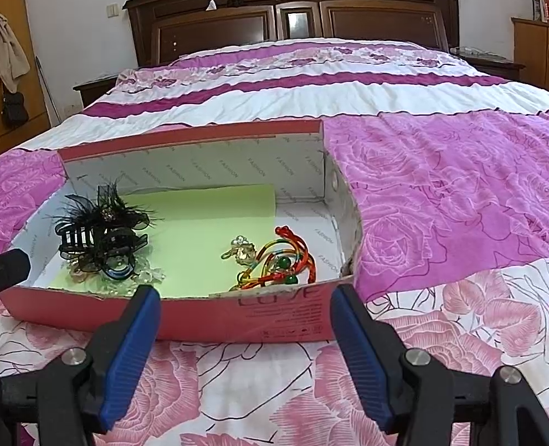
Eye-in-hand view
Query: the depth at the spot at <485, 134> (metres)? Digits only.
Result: 0.440
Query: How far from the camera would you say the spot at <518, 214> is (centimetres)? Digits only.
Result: 27.4
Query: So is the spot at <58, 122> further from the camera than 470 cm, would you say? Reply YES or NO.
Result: NO
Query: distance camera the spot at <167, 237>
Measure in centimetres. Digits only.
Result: 29.9
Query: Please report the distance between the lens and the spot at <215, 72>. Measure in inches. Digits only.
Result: 49.8
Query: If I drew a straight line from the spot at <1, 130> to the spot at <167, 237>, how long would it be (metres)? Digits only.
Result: 2.193
